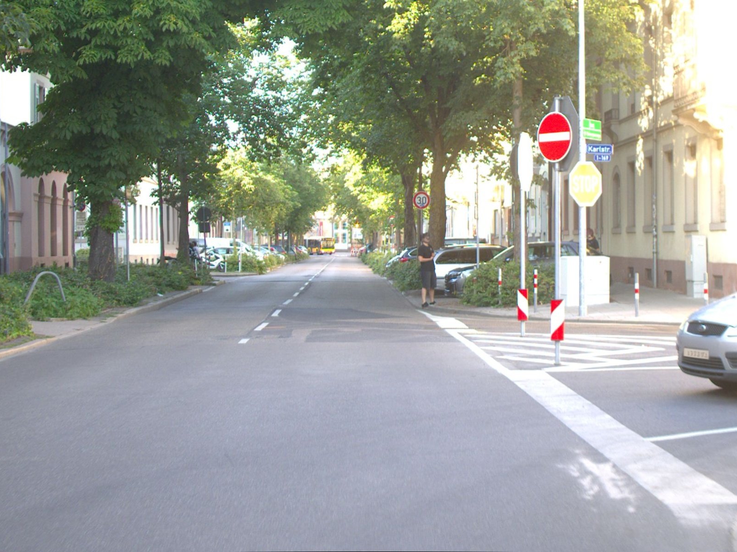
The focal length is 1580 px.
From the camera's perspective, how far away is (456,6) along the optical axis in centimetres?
3299

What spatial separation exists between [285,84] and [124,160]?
2430 centimetres

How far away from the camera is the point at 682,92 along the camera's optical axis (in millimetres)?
41184

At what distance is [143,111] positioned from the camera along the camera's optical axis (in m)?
37.4

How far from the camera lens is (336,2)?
118 ft

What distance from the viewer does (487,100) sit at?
140 feet

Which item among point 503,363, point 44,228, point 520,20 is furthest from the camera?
point 44,228

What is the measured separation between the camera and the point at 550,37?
122ft

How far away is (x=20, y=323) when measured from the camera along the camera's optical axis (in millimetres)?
25496

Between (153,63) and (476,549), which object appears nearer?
(476,549)

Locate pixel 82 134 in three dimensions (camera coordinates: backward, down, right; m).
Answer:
(-36.43, -3.26, -6.60)

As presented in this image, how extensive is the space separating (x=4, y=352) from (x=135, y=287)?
15.8 metres

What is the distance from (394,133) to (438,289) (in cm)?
1980

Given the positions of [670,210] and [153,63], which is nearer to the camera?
[153,63]

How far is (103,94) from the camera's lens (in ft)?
124

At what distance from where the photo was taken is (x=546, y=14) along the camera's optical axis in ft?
107

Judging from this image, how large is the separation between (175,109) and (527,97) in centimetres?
853

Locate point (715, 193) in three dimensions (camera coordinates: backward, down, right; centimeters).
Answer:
(-3710, -193, 815)

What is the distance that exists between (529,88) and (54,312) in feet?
40.7

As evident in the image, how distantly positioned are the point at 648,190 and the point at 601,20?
1290cm

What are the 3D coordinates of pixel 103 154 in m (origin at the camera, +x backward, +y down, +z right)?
(-37.68, -2.88, -6.33)

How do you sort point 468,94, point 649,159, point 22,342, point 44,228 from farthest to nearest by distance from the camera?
point 44,228 > point 649,159 > point 468,94 > point 22,342

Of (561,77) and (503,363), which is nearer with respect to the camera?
(503,363)
